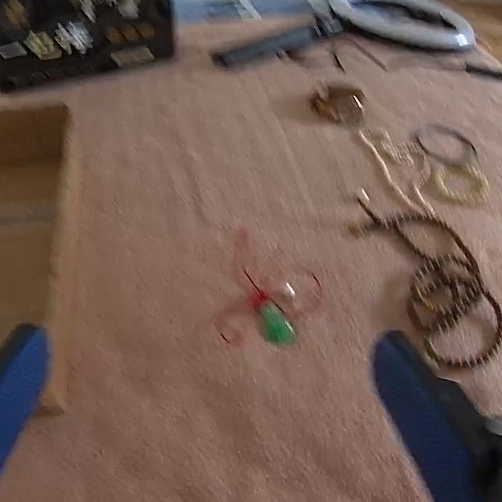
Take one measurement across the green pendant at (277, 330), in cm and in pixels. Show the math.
Real span ≈ 3.1 cm
Edges: (261, 307), (287, 344)
Apparent span = √((287 - 261)² + (344 - 307)²) = 45 px
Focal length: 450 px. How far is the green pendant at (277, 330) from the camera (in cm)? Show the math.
Depth = focal length · real span / apparent span = 450 · 3.1 / 45 = 31.0 cm
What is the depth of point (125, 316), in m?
0.299
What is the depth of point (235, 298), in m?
0.307
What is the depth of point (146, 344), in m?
0.284
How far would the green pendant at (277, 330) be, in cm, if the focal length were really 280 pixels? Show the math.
Depth = focal length · real span / apparent span = 280 · 3.1 / 45 = 19.3 cm
